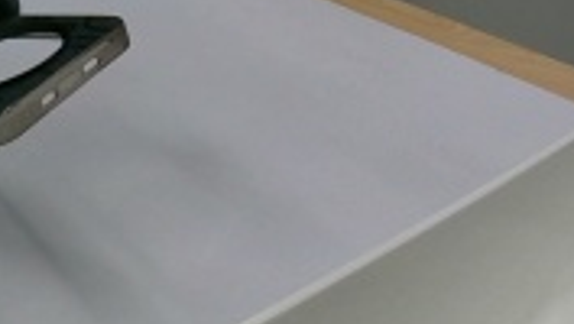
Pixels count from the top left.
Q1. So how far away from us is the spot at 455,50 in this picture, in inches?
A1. 23.2 in.

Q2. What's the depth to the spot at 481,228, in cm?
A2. 21.6 cm.

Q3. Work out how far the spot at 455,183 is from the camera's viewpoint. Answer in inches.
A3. 15.1 in.

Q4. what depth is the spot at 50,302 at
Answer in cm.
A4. 28.9 cm.

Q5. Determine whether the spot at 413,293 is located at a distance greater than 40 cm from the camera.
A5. No.

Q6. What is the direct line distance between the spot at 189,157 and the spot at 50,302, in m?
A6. 0.130 m.

